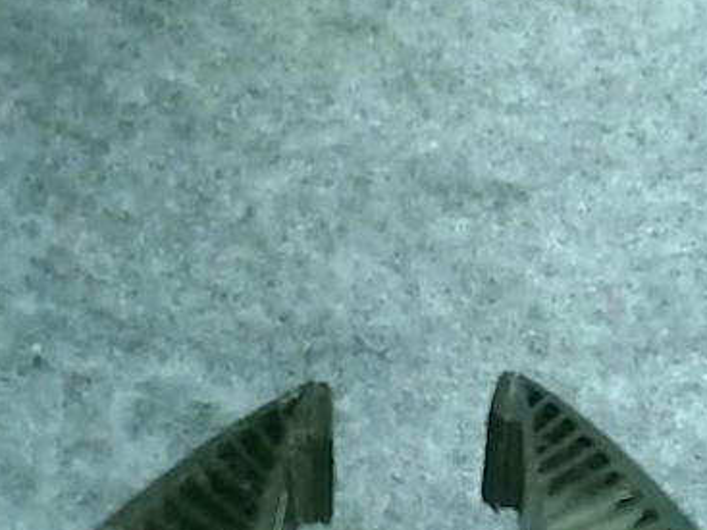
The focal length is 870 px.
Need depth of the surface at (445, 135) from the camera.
5.8 in.
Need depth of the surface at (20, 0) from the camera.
5.7 in.
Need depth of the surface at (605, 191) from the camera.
5.9 in.
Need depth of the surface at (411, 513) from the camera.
5.5 in.
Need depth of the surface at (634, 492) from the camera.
3.7 in.
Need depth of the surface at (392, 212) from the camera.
5.7 in.
